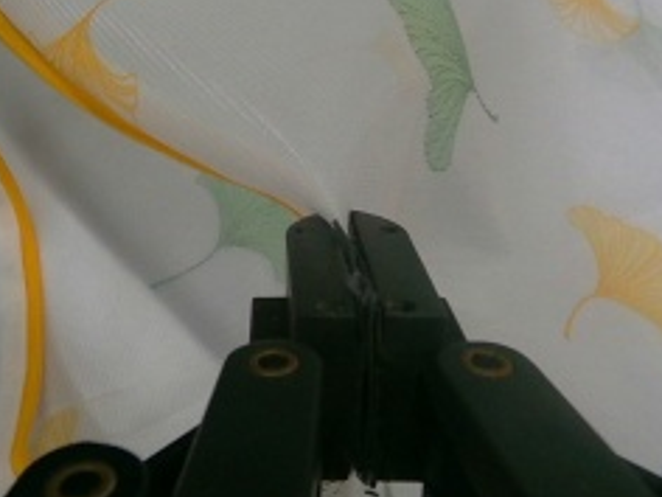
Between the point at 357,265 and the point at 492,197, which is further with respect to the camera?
the point at 492,197

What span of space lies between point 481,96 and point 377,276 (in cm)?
17.4

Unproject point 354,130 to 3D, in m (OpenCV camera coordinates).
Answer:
(0.009, -0.046, 0.237)

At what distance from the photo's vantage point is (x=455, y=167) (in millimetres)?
232

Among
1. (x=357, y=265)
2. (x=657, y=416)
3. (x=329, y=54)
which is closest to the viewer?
(x=357, y=265)

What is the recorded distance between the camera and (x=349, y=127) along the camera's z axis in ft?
0.778

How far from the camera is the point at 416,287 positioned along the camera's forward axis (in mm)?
87

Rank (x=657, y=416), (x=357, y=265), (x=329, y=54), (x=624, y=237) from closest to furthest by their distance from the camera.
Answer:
1. (x=357, y=265)
2. (x=657, y=416)
3. (x=624, y=237)
4. (x=329, y=54)

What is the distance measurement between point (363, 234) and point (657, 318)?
14.5 cm

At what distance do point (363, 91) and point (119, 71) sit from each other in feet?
0.323

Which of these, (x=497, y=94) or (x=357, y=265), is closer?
(x=357, y=265)

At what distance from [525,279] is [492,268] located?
0.012 metres

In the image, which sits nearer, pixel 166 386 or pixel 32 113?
pixel 166 386

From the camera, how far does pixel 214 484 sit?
5.4 cm

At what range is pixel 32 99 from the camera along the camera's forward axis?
244 millimetres

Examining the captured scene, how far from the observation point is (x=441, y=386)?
0.235 ft

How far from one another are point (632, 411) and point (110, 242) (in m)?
0.186

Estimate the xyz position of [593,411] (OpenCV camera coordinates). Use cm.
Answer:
(8.2, 5.1, 19.8)

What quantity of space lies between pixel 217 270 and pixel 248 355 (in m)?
0.147

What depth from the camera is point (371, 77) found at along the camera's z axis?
24.7 cm

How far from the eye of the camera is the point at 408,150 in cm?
23.5

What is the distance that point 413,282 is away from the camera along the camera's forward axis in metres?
0.089

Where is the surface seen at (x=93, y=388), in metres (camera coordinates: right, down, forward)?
(-0.081, 0.048, 0.205)
